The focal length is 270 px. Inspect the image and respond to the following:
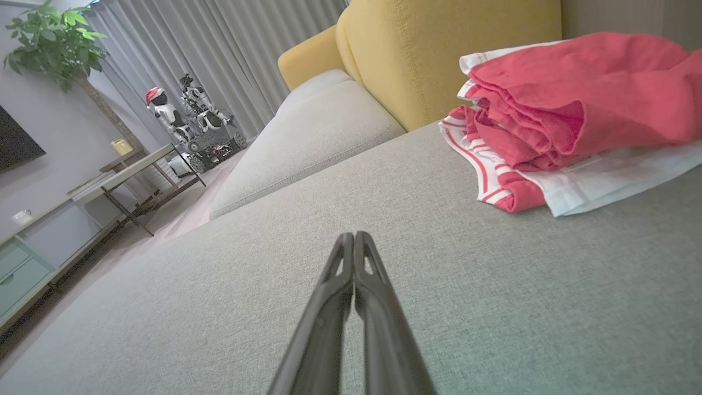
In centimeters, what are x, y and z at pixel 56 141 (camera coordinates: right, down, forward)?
(-268.0, -70.8, 232.3)

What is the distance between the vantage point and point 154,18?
293.7 cm

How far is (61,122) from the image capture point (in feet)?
7.962

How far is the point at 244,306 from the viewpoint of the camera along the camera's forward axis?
24.7 centimetres

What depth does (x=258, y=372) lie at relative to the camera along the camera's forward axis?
0.191 meters

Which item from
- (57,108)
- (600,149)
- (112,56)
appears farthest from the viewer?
(112,56)

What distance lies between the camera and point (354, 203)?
30.3 centimetres

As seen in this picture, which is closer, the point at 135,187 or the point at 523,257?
the point at 523,257

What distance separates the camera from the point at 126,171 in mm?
1856

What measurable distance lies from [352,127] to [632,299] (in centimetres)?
62.3

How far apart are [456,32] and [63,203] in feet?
9.202

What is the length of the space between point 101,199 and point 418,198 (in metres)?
2.986

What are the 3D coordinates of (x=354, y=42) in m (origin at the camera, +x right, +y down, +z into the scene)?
(0.011, -0.738, 1.116)

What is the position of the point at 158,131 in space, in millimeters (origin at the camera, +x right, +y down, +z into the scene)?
(-2511, -1152, 3468)

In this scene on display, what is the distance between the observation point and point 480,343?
15.1 cm

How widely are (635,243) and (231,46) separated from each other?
401.4 cm

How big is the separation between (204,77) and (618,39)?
159.35 inches

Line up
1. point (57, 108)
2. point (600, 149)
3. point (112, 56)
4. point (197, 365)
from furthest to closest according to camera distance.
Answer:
1. point (112, 56)
2. point (57, 108)
3. point (197, 365)
4. point (600, 149)

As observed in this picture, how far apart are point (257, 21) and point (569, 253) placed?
3.928 m

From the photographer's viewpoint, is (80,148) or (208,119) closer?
(80,148)

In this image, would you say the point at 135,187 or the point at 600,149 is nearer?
the point at 600,149

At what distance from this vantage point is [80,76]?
2542mm

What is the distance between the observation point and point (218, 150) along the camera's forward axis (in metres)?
3.148
